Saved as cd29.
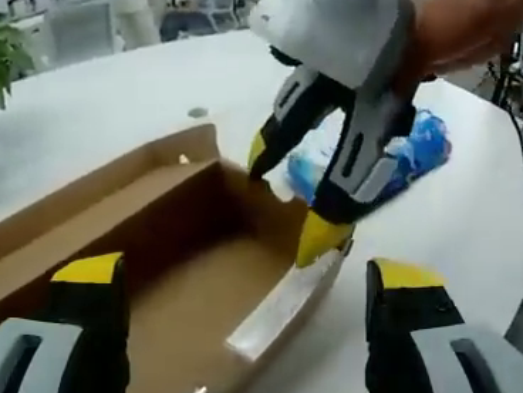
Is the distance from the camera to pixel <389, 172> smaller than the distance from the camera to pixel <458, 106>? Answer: Yes.
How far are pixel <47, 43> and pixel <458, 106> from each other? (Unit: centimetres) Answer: 201.0cm.
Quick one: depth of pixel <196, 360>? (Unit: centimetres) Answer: 23.3cm.
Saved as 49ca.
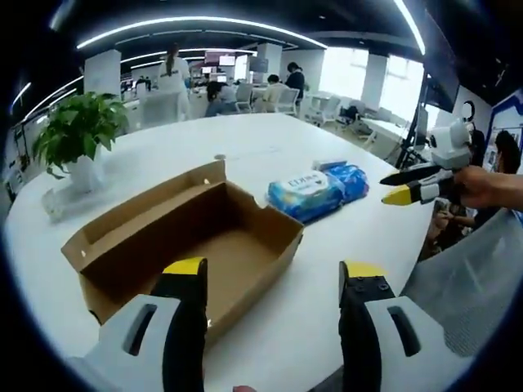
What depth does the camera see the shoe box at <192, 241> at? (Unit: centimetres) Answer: 26.8cm.
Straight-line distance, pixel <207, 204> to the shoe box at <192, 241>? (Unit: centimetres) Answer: 7.2cm.
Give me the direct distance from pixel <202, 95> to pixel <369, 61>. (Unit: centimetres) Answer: 469.2cm.
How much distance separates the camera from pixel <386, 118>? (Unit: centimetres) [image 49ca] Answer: 363.7cm.
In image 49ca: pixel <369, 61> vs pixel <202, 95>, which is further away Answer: Pixel <369, 61>.
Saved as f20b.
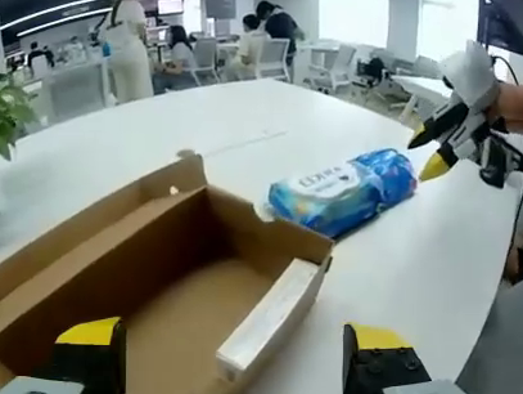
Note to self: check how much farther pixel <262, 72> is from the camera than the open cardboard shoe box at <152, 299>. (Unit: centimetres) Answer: 283.7cm.
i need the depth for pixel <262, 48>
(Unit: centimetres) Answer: 289.1cm.
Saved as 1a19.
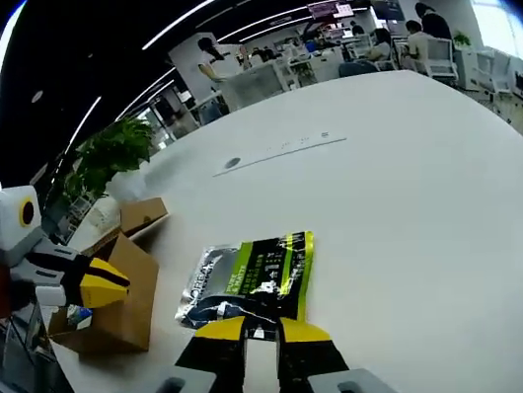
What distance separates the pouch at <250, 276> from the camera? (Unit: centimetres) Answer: 21.9cm.
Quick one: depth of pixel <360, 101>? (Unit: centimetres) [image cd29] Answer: 16.3cm.
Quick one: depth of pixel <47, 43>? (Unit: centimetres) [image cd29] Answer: 129.0cm.
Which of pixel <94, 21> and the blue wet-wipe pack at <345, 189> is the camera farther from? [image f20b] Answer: Pixel <94, 21>.
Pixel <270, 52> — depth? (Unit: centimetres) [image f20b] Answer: 301.1cm.
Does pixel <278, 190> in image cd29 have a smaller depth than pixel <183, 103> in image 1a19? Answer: Yes.
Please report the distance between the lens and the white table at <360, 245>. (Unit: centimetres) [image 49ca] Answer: 30.3cm.
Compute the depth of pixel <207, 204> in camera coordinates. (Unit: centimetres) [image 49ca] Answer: 27.0cm.
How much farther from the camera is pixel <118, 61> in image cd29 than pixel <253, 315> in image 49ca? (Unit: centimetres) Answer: 61.1cm.
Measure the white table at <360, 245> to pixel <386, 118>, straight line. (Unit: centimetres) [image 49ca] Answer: 493.4cm.
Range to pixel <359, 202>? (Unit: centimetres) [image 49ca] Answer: 42.2cm.
